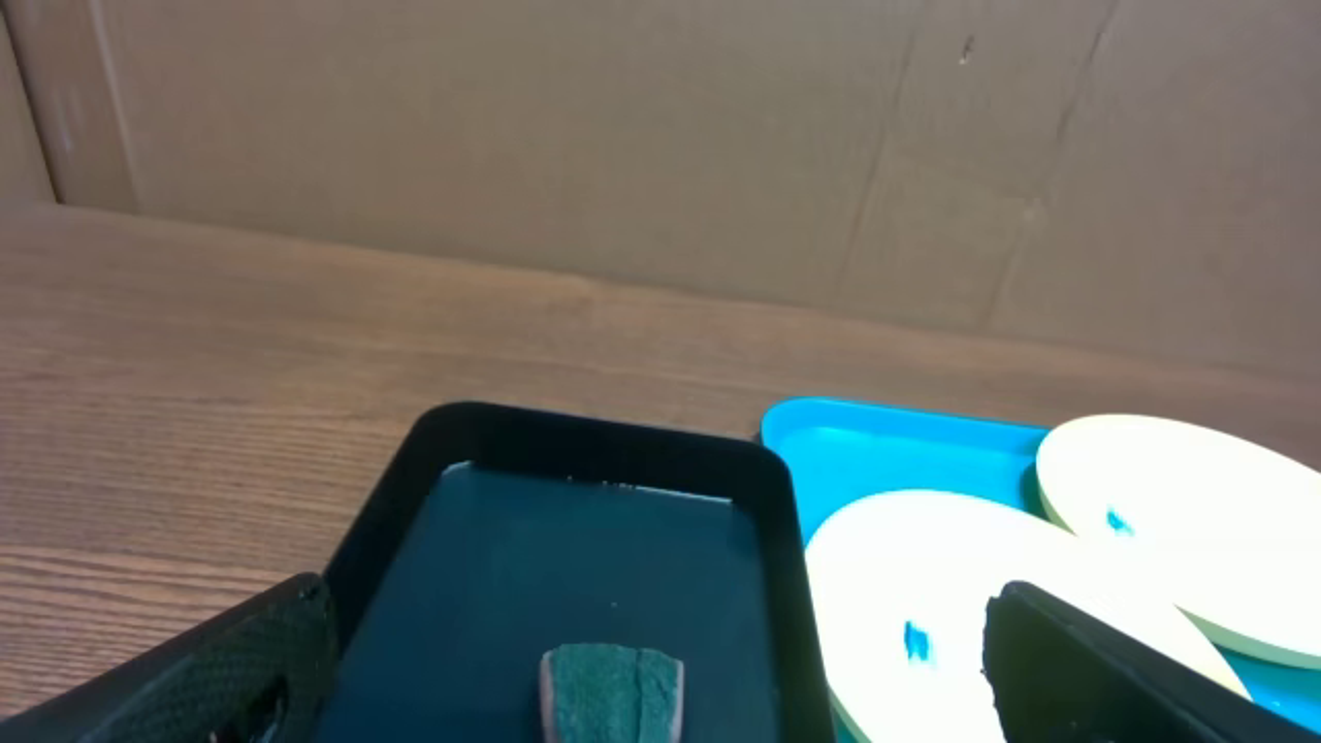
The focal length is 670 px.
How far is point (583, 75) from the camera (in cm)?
53.9
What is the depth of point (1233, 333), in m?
0.62
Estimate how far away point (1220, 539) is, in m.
0.39
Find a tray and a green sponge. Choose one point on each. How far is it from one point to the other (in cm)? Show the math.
Tray: pixel (859, 450), depth: about 43.0 cm
Green sponge: pixel (611, 688), depth: about 23.2 cm
Gap in the image plane: about 15.6 cm
Depth gap = 43.0 - 23.2 = 19.8 cm
Total distance = sqrt(gap in the image plane^2 + depth gap^2) = sqrt(15.6^2 + 19.8^2) = 25.2 cm
